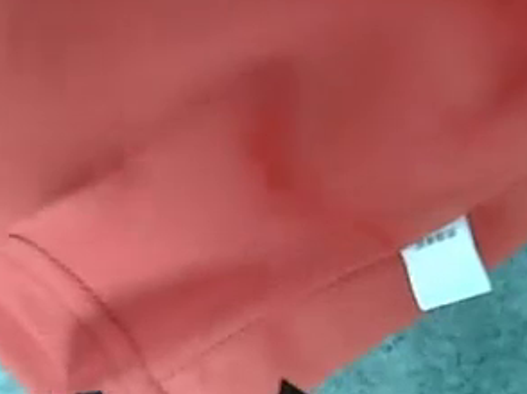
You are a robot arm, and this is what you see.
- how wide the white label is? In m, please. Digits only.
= 0.016
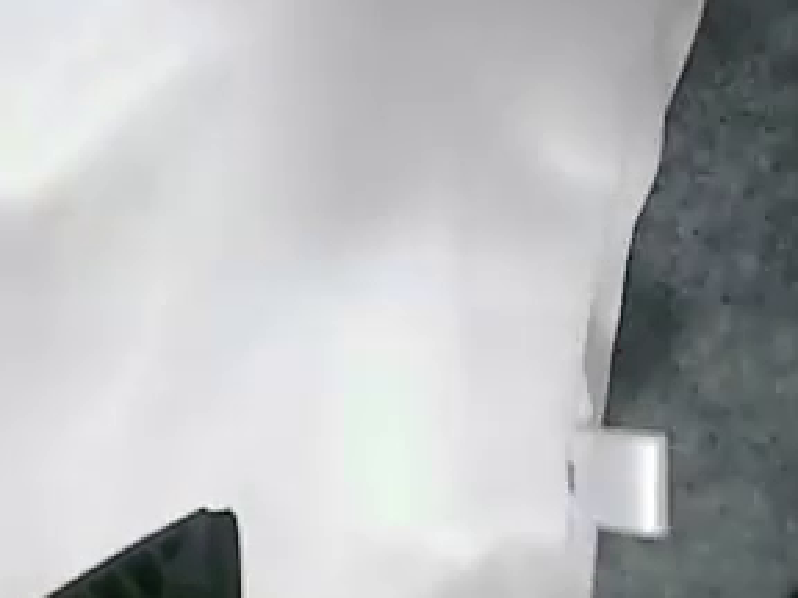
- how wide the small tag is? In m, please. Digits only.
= 0.014
